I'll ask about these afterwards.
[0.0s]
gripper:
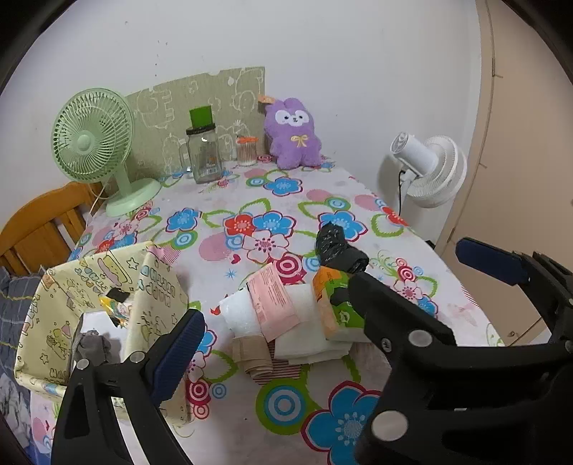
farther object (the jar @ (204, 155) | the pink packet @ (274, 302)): jar
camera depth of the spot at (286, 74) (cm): 47.6
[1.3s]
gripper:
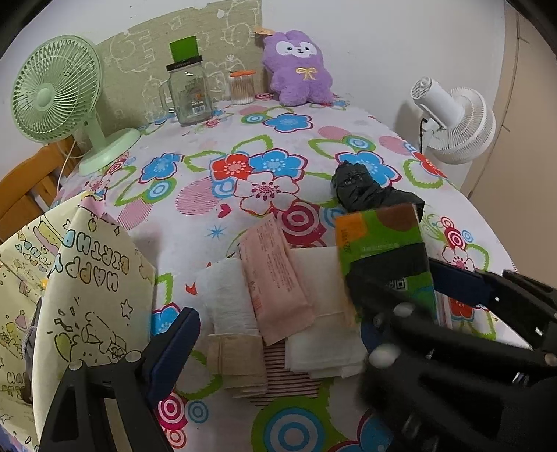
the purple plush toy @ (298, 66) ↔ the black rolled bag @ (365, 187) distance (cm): 35.1
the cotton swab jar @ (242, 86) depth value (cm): 42.2
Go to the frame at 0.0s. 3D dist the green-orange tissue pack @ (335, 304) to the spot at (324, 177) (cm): 37.9
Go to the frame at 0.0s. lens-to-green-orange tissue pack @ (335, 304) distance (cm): 17.8
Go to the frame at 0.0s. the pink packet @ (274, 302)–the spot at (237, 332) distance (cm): 4.8
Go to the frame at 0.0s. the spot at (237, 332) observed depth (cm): 20.1
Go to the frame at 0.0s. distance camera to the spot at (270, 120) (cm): 49.6
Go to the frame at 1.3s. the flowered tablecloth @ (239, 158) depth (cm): 28.3
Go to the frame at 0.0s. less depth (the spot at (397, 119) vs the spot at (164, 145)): spot at (164, 145)
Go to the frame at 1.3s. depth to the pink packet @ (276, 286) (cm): 13.9
